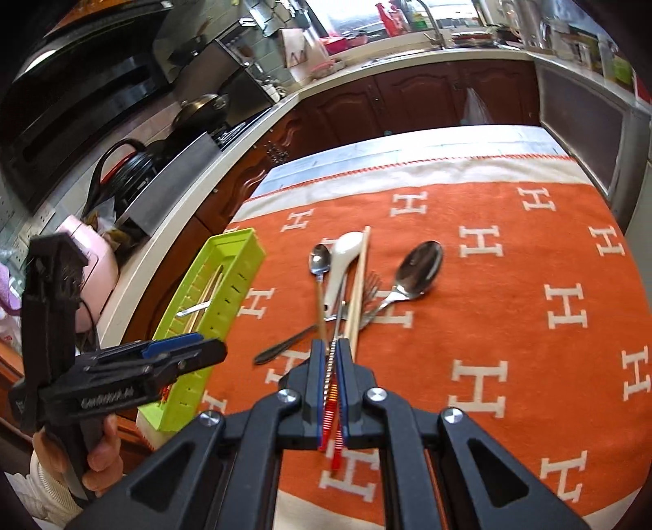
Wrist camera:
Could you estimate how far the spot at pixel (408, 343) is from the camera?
About 19.9 cm.

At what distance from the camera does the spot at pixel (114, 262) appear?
About 42.3 cm.

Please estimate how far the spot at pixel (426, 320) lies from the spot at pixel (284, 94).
About 127.7 cm.

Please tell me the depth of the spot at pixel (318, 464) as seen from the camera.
About 16.4 cm.

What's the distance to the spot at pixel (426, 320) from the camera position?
About 20.4 cm.

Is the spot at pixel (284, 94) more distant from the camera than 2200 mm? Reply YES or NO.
NO.

